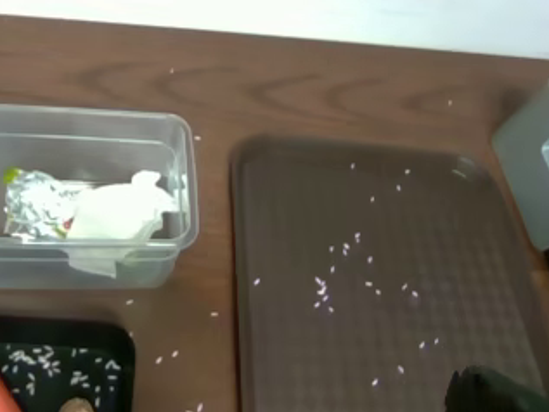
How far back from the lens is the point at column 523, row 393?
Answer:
88mm
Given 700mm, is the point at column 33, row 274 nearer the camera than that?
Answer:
yes
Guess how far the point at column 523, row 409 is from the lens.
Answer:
83mm
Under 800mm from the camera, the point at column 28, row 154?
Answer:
yes
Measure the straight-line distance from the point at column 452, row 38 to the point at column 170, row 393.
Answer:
596mm
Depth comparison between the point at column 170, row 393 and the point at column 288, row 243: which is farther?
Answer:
the point at column 288, row 243
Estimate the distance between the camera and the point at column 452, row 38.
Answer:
789mm
